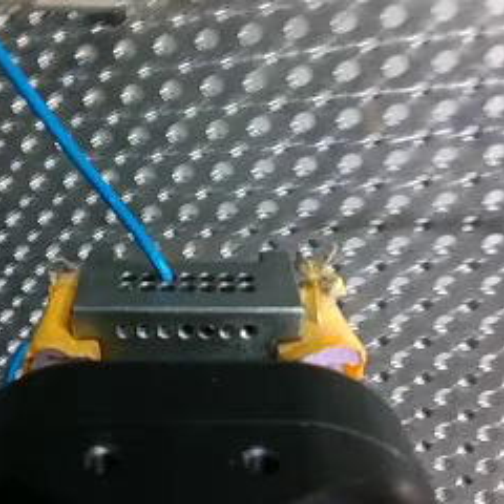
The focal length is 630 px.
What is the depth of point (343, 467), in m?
0.072
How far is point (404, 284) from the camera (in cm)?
30.1
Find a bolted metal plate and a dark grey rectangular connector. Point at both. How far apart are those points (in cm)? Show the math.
Bolted metal plate: at (402, 131), depth ~ 27.7 cm
Dark grey rectangular connector: at (219, 313), depth ~ 11.7 cm
Offset in the image plane ~ 11.1 cm
Depth offset = 27.7 - 11.7 = 16.0 cm
Total distance = sqrt(offset in the image plane**2 + depth offset**2) = sqrt(11.1**2 + 16.0**2) = 19.5 cm
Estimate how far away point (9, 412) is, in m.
0.080
